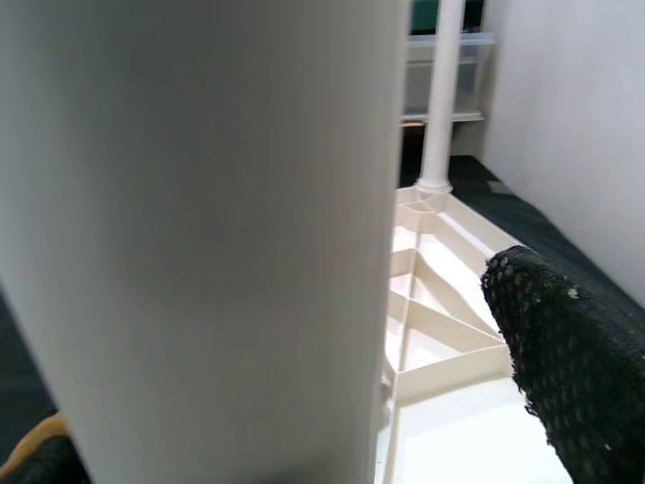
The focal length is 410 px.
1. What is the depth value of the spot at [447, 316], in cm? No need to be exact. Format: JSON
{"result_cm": 36}
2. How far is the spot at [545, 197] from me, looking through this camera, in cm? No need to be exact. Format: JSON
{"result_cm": 58}
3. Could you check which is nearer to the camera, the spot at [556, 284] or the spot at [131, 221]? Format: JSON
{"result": "spot at [131, 221]"}
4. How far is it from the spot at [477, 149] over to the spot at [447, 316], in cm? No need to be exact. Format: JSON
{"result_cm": 51}
